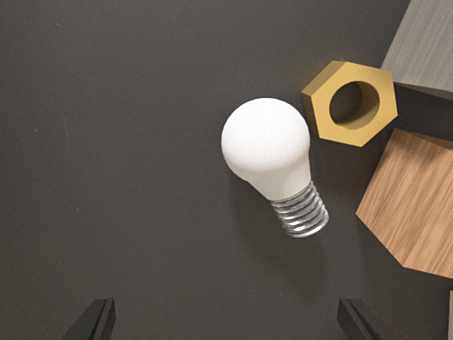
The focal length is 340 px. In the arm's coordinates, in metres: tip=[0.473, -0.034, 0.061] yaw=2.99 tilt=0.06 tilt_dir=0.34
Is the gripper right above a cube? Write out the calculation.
Cube: at (430, 205)
Going straight down, the gripper lands at: (218, 189)
Error right in the image ~ 0.093 m
Error up in the image ~ 0.015 m, after correcting for the viewing angle (in raw pixels, the point is below the landing spot)
Image right, in the arm's axes = (cos(yaw), sin(yaw)) = (cos(2.99), sin(2.99)) = (-0.989, 0.151)
Image up, in the arm's axes = (-sin(yaw), cos(yaw)) = (-0.151, -0.989)
Move = error right * image right + error up * image up = 0.093 * (-0.989, 0.151) + 0.015 * (-0.151, -0.989) = (-0.094, -0.001) m
Target = tip + move = (0.473, -0.034) + (-0.094, -0.001) = (0.379, -0.035) m
Distance to move = sqrt((-0.094)**2 + (-0.001)**2) = 0.094 m
Lined up (within 0.02 m)? 0.094 >= 0.02, so no
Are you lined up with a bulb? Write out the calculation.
Bulb: at (275, 161)
Going straight down, the gripper lands at: (218, 189)
Error right in the image ~ 0.024 m
Error up in the image ~ 0.032 m
Image right, in the arm's axes = (cos(yaw), sin(yaw)) = (cos(2.99), sin(2.99)) = (-0.989, 0.151)
Image up, in the arm's axes = (-sin(yaw), cos(yaw)) = (-0.151, -0.989)
Move = error right * image right + error up * image up = 0.024 * (-0.989, 0.151) + 0.032 * (-0.151, -0.989) = (-0.029, -0.028) m
Target = tip + move = (0.473, -0.034) + (-0.029, -0.028) = (0.444, -0.062) m
Distance to move = sqrt((-0.029)**2 + (-0.028)**2) = 0.040 m
Lined up (within 0.02 m)? 0.040 >= 0.02, so no
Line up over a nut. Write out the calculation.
Nut: at (369, 111)
Going straight down, the gripper lands at: (218, 189)
Error right in the image ~ 0.078 m
Error up in the image ~ 0.050 m
Image right, in the arm's axes = (cos(yaw), sin(yaw)) = (cos(2.99), sin(2.99)) = (-0.989, 0.151)
Image up, in the arm's axes = (-sin(yaw), cos(yaw)) = (-0.151, -0.989)
Move = error right * image right + error up * image up = 0.078 * (-0.989, 0.151) + 0.050 * (-0.151, -0.989) = (-0.085, -0.038) m
Target = tip + move = (0.473, -0.034) + (-0.085, -0.038) = (0.388, -0.072) m
Distance to move = sqrt((-0.085)**2 + (-0.038)**2) = 0.093 m
Already lined up (within 0.02 m)? 0.093 >= 0.02, so no
